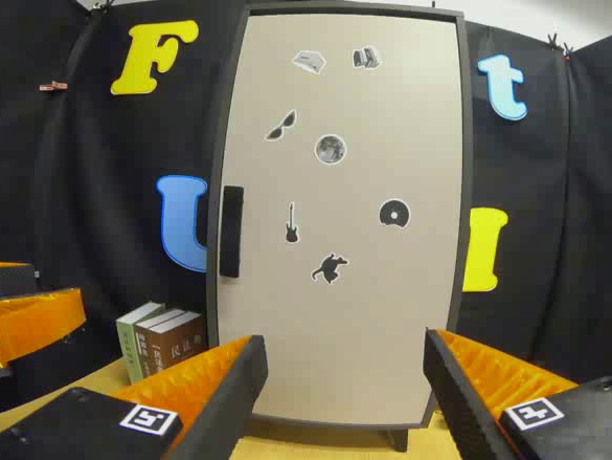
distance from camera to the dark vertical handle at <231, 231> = 47.6 cm
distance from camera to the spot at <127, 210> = 98.0 cm
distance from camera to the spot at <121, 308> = 100.5 cm
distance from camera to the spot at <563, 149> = 89.5 cm
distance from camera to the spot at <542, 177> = 91.5 cm
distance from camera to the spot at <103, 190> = 96.8 cm
